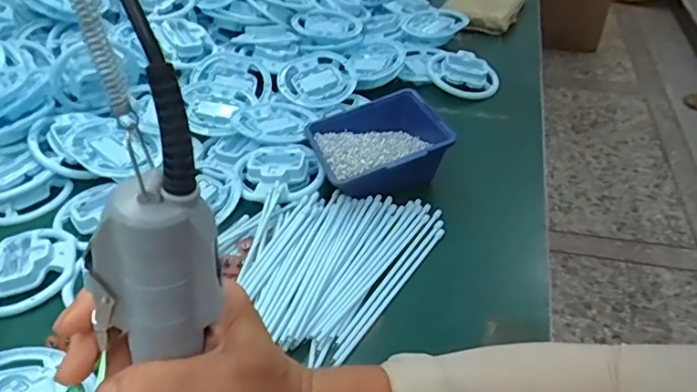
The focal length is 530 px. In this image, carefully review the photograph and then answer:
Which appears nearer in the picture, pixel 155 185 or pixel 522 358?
pixel 155 185

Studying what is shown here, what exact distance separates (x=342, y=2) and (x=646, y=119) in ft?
4.582

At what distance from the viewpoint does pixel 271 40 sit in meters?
0.756

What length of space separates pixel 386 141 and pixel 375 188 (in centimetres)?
7.2

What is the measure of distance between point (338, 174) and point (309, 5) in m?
0.395

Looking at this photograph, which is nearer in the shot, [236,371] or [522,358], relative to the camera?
[236,371]

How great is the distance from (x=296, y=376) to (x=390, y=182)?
1.027 ft

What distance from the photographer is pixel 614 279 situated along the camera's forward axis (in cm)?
140.4

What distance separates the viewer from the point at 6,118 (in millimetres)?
622

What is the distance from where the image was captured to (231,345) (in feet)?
0.819

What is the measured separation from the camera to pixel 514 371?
0.335m

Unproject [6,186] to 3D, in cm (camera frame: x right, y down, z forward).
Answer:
(-37.9, -1.1, 58.7)

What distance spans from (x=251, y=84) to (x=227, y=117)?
0.067 metres

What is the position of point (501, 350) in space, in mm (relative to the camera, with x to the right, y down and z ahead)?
(98, 99, 339)

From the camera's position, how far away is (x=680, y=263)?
1444 millimetres

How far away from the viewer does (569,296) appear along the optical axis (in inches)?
53.55

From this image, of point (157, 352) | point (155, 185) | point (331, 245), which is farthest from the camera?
point (331, 245)

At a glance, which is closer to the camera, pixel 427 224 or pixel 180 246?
pixel 180 246

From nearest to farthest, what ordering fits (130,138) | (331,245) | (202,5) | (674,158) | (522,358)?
(522,358), (331,245), (130,138), (202,5), (674,158)

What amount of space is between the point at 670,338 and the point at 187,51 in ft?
4.262

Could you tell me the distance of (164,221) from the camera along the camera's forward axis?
0.627 feet

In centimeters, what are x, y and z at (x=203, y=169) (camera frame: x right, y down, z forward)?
(-16.6, -3.1, 60.6)

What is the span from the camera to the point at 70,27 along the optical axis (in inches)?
28.53
